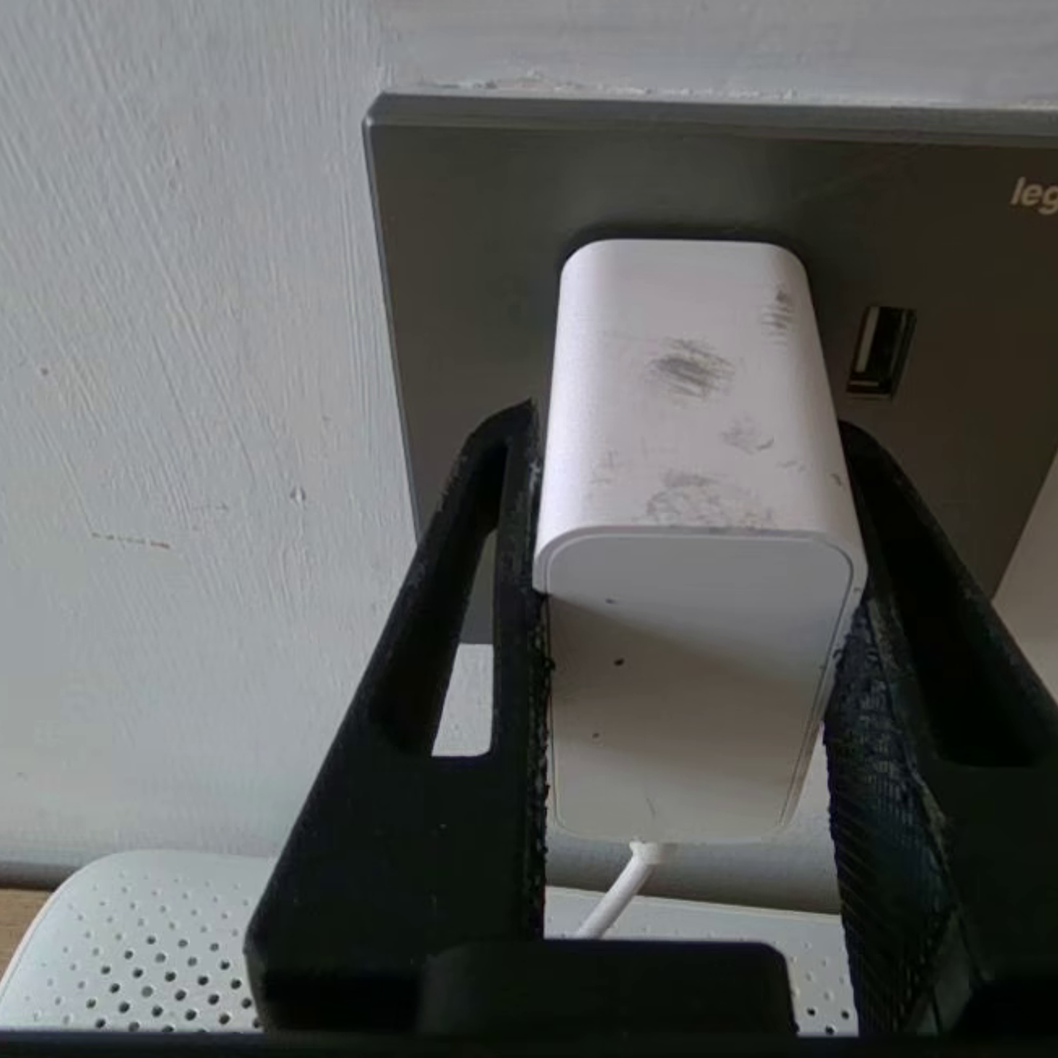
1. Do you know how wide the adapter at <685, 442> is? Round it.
1 in
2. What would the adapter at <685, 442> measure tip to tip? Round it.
3 in
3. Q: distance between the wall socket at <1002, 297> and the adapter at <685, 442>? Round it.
2 in
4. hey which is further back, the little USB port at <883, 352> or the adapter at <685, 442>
the little USB port
